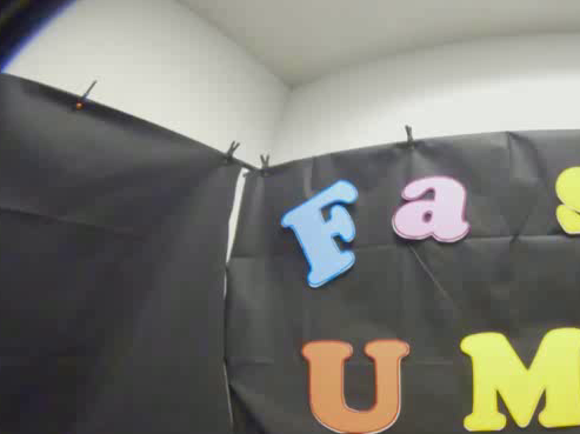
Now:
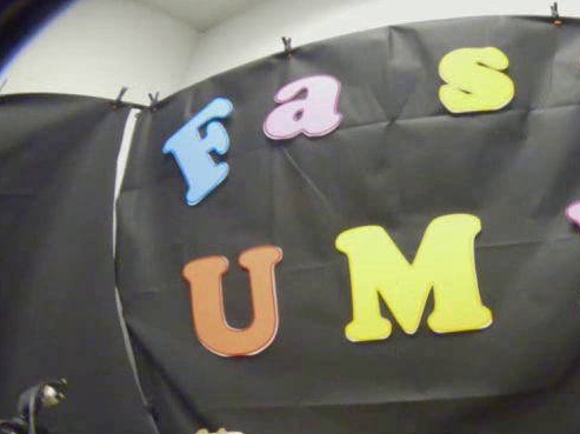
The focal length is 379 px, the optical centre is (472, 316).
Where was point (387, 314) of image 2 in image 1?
[504, 410]
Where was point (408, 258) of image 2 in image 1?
[525, 364]
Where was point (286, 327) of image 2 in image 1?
[407, 414]
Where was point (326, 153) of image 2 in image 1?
[453, 258]
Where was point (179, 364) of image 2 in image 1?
[285, 431]
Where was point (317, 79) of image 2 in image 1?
[442, 180]
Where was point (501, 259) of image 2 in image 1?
out of view
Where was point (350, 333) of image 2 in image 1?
[468, 423]
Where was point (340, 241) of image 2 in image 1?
[465, 344]
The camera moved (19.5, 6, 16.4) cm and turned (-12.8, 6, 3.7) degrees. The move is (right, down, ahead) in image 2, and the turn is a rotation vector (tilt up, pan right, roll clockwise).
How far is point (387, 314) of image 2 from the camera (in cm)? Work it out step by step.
In image 1: (504, 410)
Lens distortion: too large to triangulate
Depth ≈ 89.9 cm
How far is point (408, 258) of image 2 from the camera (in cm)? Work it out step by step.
In image 1: (525, 364)
Lens distortion: too large to triangulate
Depth ≈ 88.6 cm
